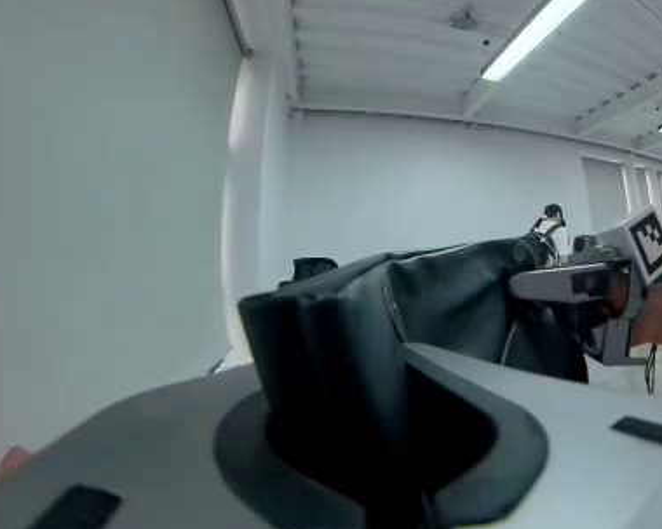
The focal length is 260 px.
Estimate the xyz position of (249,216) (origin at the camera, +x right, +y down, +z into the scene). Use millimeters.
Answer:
(-486, -275, 1535)

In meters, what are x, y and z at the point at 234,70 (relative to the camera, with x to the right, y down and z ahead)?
(-0.663, -1.202, 1.369)

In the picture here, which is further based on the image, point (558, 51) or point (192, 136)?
point (558, 51)

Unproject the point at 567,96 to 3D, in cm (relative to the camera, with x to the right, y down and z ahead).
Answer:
(268.3, -184.9, 186.8)

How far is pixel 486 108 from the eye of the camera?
239.6cm

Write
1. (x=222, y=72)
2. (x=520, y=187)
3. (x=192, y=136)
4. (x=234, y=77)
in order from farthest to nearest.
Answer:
(x=520, y=187)
(x=234, y=77)
(x=222, y=72)
(x=192, y=136)

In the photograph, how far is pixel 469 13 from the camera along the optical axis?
95.0 cm

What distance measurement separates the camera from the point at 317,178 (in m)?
2.55

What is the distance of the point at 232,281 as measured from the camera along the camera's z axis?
60.50 inches

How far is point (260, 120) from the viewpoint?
4.965 feet

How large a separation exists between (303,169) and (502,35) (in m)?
2.20

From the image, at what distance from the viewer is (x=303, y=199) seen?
2.56 meters

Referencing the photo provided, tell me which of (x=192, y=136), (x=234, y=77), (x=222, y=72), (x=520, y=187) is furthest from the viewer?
(x=520, y=187)

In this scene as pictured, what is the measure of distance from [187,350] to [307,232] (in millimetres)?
1682

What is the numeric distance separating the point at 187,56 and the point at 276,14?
837 millimetres

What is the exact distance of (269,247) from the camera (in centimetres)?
182.0

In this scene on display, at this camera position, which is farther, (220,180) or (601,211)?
(601,211)

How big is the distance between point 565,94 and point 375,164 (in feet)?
8.01

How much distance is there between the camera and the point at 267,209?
1.75 meters

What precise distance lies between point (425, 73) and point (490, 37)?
0.72m

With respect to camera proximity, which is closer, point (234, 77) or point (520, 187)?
point (234, 77)

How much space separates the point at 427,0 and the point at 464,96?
141.5 cm

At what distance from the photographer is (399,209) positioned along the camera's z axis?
257.8 centimetres
